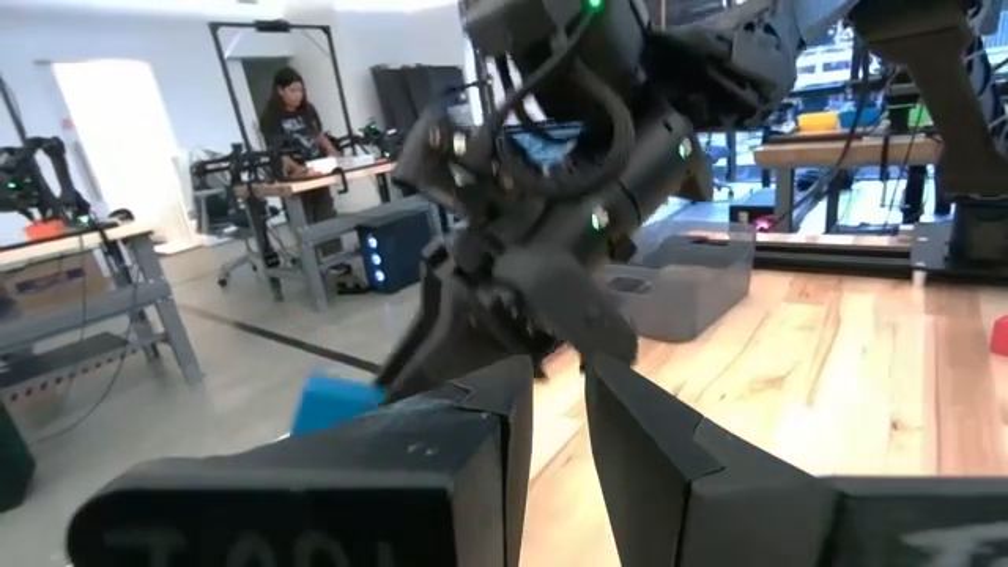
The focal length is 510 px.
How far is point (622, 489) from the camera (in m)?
0.079
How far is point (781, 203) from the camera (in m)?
1.897
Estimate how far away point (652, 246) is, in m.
0.719
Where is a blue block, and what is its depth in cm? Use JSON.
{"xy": [337, 399], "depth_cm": 23.5}
